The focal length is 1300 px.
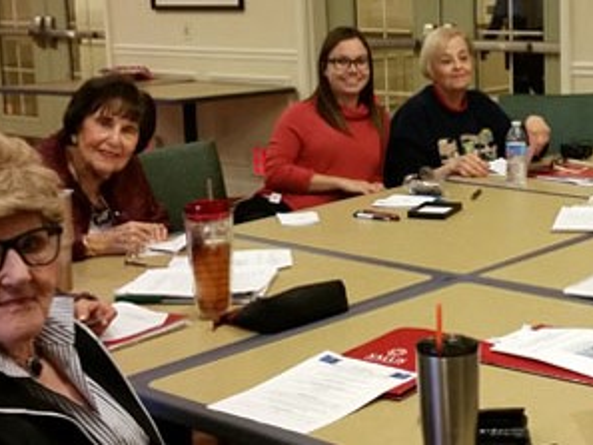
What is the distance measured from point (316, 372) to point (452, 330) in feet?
1.02

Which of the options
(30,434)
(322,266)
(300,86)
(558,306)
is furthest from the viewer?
(300,86)

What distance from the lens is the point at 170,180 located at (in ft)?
12.4

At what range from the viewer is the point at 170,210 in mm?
3763

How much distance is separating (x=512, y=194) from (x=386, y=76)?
3.50m

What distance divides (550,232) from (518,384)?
1.20 metres

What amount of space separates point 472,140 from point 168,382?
7.64ft

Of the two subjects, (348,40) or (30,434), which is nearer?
(30,434)

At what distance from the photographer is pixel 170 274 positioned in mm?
2677

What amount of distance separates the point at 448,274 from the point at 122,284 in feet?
2.14

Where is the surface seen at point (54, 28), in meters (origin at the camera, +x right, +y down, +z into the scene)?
(-1.59, -1.29, 8.94)

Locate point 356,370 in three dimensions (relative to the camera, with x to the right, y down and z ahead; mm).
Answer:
(90, 223, 1961)

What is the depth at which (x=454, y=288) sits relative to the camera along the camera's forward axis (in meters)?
2.50

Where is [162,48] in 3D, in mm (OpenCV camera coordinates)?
(-762, -1002, 7649)

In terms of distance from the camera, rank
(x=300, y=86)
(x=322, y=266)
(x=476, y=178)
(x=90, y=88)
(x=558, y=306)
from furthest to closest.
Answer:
(x=300, y=86)
(x=476, y=178)
(x=90, y=88)
(x=322, y=266)
(x=558, y=306)

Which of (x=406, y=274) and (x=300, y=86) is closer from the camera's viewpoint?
(x=406, y=274)

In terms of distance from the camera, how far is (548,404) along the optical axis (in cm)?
178

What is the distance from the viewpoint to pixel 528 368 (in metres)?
1.94

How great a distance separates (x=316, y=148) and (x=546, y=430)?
8.66ft

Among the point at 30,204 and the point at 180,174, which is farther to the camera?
the point at 180,174

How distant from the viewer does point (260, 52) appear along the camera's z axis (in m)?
7.14

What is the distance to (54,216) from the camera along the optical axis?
5.41 ft

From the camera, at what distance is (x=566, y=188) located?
3658 mm
